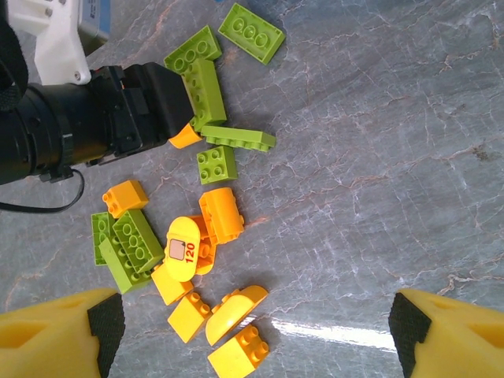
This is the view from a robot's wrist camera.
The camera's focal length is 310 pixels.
- If you pan a magnifier downward starting at the photo's top edge, which of the lime green brick located at [128, 279] or the small lime-green plastic brick located at [249, 139] does it pass over first? Format: JSON
- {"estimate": "the small lime-green plastic brick"}
- If someone behind the camera can't find the lime green brick located at [128, 279], should I say check to the left or right of the small lime-green plastic brick located at [249, 139]? Format: JSON
- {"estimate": "left"}
- If someone said the camera shows the lime green brick located at [128, 279] on the gripper's right, would you disagree or agree? Format: JSON
- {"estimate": "disagree"}
- Which is nearer to bumping into the top border of the picture: the lime green brick located at [128, 279] or the small lime-green plastic brick located at [249, 139]? Format: JSON
- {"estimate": "the small lime-green plastic brick"}
